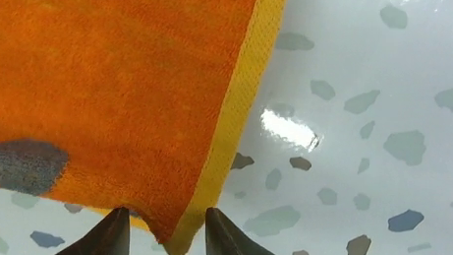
Prompt: How far are the pincers' tips from the orange towel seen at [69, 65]?
Response: Estimated at 0.072 m.

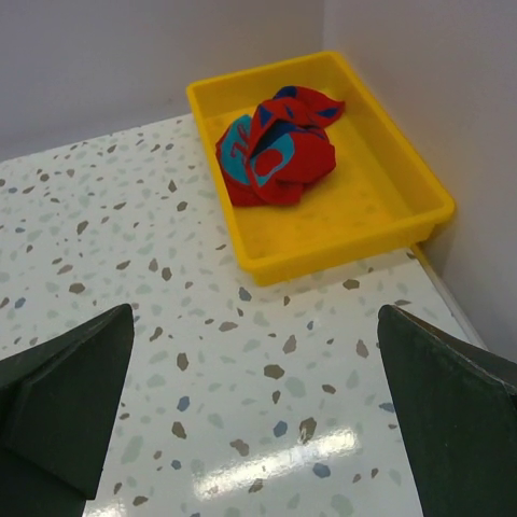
Prompt: How far are the pincers' tips from the yellow tray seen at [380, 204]?
Response: Estimated at 0.447 m.

